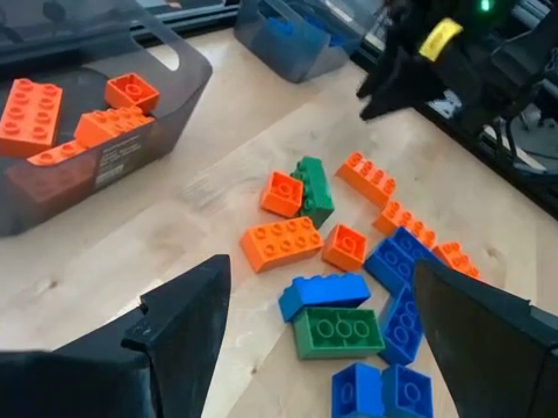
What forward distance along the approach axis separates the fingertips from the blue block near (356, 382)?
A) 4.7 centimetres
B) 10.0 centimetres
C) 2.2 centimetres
B
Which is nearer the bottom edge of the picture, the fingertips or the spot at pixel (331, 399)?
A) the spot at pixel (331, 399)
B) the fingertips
A
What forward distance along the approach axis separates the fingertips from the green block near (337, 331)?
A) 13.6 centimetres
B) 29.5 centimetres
A
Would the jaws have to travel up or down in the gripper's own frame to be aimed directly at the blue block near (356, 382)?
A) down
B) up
A
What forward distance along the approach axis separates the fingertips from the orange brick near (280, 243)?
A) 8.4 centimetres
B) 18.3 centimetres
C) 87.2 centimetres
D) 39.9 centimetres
B
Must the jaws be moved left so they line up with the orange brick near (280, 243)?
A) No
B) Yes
B
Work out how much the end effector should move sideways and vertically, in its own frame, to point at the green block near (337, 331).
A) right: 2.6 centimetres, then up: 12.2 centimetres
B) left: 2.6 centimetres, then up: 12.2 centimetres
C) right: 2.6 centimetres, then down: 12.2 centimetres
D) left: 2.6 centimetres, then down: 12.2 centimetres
C
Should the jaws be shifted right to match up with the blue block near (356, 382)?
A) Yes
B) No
A
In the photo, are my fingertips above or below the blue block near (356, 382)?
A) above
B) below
A
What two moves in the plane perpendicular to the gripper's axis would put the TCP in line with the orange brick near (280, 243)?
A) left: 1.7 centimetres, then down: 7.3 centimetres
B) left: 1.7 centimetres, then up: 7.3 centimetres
A
